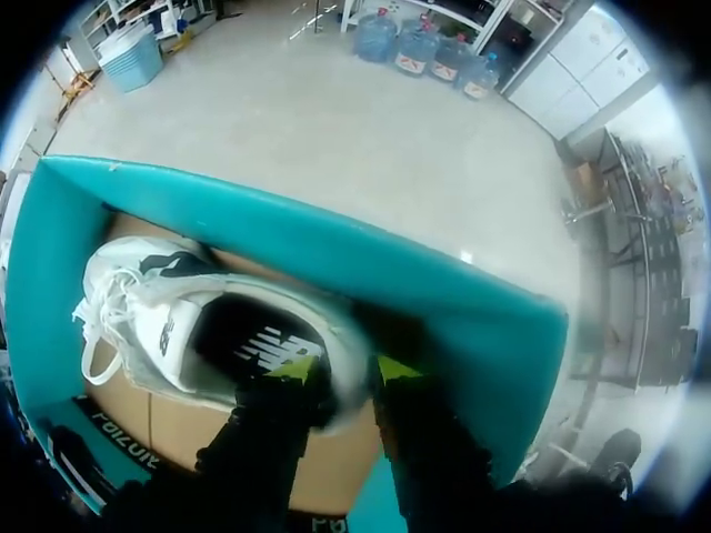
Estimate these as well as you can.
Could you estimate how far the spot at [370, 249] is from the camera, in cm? Roughly 6.3 cm from the viewpoint.
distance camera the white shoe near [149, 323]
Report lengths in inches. 3.6 in or so.
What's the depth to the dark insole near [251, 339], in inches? The depth is 5.2 in.
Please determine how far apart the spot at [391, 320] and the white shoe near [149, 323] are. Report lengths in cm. roughly 16.7 cm
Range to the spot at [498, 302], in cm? 6.7 cm, roughly.
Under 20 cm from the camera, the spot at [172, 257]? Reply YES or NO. YES
